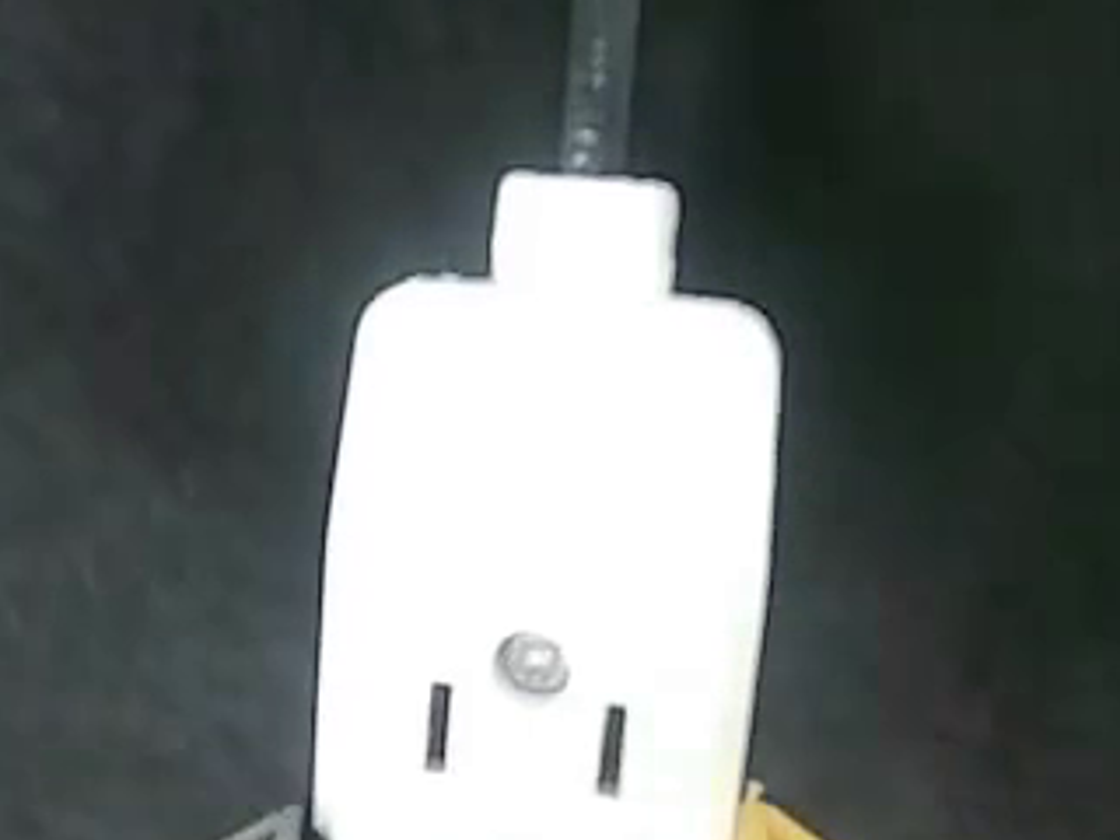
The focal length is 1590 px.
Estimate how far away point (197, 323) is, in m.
0.137
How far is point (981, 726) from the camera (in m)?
0.144
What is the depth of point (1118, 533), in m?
0.137
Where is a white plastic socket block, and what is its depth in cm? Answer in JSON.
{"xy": [551, 498], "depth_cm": 10.7}
